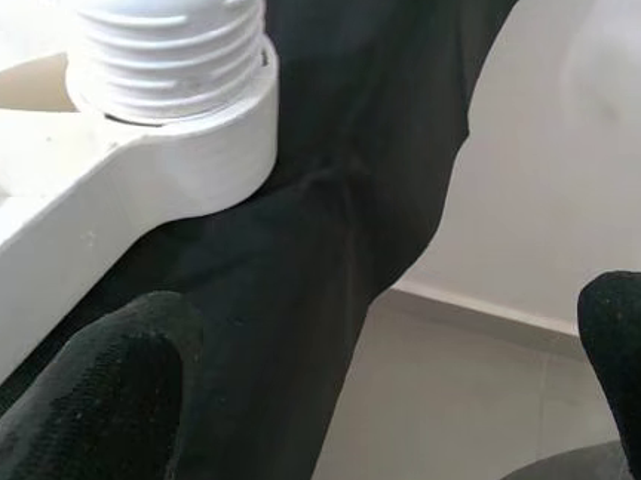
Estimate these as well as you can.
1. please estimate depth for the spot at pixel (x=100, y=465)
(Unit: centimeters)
7
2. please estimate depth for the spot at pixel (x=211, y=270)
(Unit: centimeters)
19
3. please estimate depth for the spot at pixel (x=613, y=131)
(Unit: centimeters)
60
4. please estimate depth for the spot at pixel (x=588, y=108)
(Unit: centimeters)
59
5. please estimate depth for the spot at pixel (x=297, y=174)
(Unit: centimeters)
21
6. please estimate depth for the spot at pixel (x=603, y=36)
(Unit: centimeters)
53
